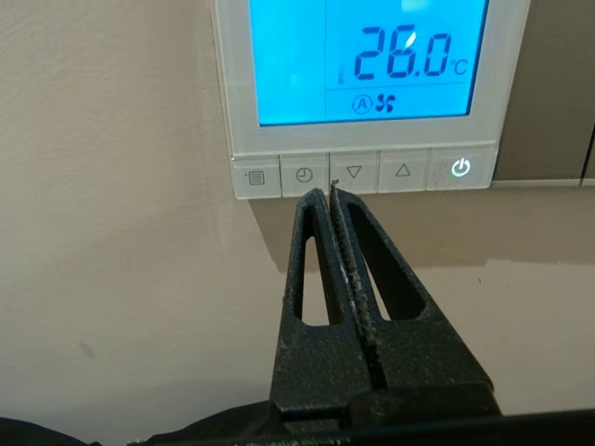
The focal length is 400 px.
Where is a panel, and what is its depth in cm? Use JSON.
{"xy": [369, 140], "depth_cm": 12.0}
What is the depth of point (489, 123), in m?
0.12
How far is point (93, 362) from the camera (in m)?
0.20
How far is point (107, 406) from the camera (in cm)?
21.1
